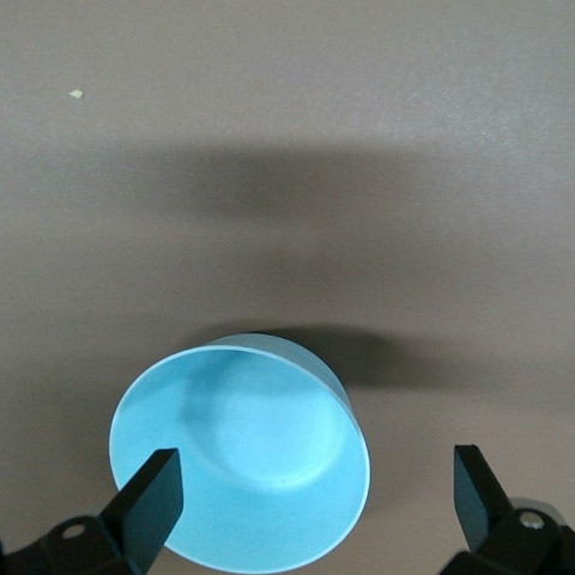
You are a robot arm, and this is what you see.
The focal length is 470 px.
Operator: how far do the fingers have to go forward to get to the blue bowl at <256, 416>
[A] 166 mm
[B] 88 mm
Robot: [B] 88 mm
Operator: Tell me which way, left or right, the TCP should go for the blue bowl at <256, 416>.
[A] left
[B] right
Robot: [A] left
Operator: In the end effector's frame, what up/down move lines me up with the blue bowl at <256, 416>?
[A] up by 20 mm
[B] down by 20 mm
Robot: [B] down by 20 mm
